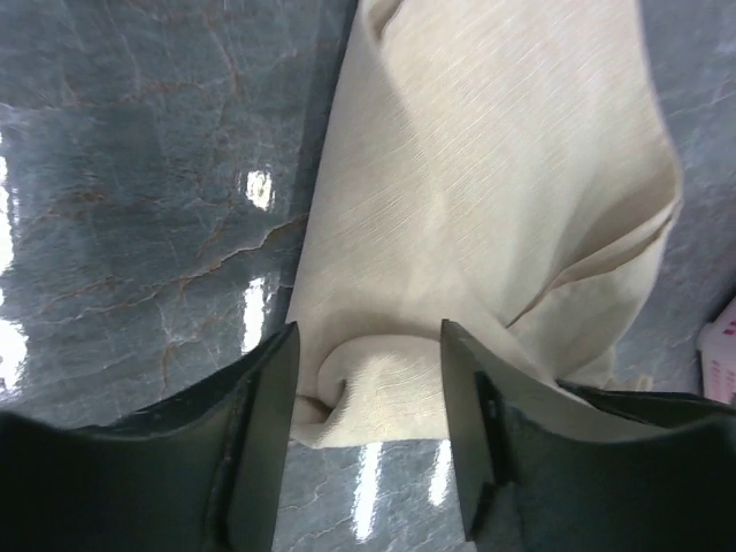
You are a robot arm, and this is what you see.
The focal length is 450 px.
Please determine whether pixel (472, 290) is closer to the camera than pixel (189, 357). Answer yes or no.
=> no
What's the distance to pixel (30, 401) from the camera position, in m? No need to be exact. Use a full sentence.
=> Looking through the camera, pixel (30, 401) is about 0.14 m away.
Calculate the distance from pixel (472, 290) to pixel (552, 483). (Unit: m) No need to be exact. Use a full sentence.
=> Between pixel (472, 290) and pixel (552, 483), the distance is 0.18 m.
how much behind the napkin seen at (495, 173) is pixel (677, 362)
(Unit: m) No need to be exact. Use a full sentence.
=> The depth gap between the napkin seen at (495, 173) and the farther pixel (677, 362) is 0.20 m.
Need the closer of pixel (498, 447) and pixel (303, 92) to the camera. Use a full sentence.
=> Comparing pixel (498, 447) and pixel (303, 92), the smaller distance from the camera belongs to pixel (498, 447).
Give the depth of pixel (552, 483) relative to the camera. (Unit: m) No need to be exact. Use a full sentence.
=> The camera is separated from pixel (552, 483) by 0.06 m.
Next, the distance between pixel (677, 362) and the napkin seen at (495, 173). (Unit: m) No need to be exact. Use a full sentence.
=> The direct distance between pixel (677, 362) and the napkin seen at (495, 173) works out to 0.33 m.
